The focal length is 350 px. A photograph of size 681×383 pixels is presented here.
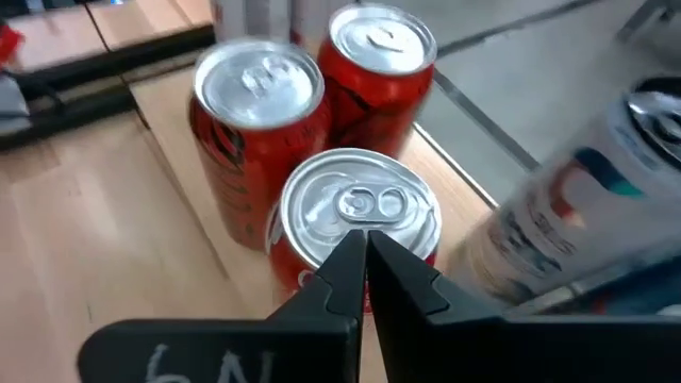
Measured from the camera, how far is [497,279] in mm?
194

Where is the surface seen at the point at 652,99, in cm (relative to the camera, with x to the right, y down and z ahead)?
(11.1, -3.1, 12.1)

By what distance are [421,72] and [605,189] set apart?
0.296 feet

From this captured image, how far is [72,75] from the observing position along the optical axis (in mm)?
328

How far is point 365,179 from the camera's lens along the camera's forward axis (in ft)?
0.40

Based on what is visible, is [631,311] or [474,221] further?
[474,221]

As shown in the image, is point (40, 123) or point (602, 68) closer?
point (40, 123)

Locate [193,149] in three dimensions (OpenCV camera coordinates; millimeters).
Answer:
(-114, -30, 271)

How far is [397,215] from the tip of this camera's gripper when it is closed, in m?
0.01

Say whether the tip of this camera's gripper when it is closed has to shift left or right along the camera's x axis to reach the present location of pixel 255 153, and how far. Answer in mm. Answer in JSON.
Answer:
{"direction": "left", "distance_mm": 44}

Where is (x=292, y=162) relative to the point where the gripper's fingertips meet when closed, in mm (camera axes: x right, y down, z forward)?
(-30, -29, 41)

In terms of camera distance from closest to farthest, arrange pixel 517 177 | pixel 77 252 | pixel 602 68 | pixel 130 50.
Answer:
pixel 77 252
pixel 130 50
pixel 517 177
pixel 602 68

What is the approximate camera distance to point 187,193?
0.827 feet

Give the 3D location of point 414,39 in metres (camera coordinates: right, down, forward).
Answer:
(0.039, -0.075, 0.174)

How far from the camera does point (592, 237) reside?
0.445 ft

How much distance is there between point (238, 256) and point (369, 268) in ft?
0.52

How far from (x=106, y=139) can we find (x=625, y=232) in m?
0.38

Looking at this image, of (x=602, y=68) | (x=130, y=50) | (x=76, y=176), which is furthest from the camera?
(x=602, y=68)

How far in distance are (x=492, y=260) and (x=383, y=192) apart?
10.9cm

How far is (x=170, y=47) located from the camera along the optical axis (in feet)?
1.21

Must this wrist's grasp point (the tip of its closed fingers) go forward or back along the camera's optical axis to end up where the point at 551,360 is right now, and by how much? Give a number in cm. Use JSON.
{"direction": "back", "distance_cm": 7.4}

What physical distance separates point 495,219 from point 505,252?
0.02 m

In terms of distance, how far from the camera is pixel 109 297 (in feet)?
0.81

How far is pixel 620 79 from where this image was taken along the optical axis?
6.232 feet

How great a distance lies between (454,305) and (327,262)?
31 mm

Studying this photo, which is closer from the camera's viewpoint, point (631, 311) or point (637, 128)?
point (637, 128)

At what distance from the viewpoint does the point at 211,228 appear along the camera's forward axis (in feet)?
0.79
